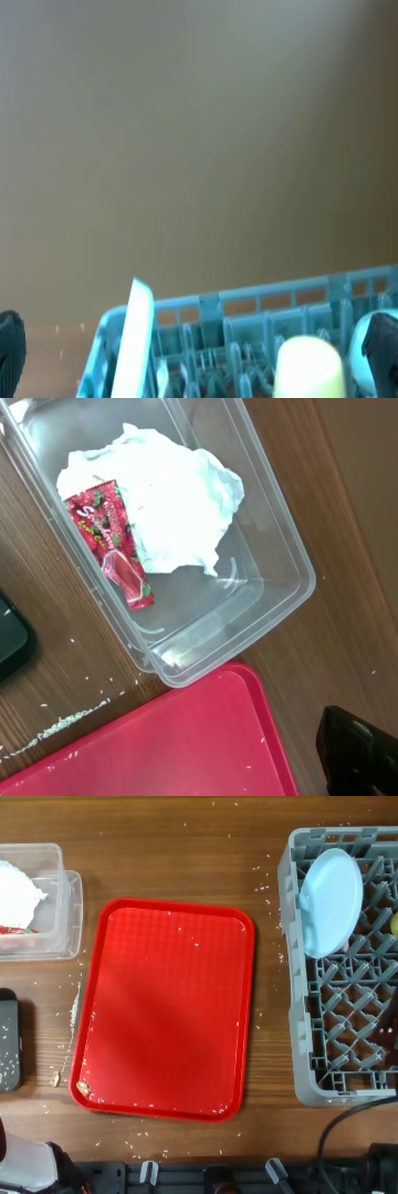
What is the depth value of the crumpled white paper napkin at pixel (174,503)? Roughly is fine. Use a full sentence.
The crumpled white paper napkin at pixel (174,503) is at a depth of 39 centimetres.
How far across, left or right, is the crumpled white paper napkin at pixel (174,503) from the jaws? Roughly is fine. Use a full sentence.
To be in line with the crumpled white paper napkin at pixel (174,503), the fingertips should slide 3 centimetres right.
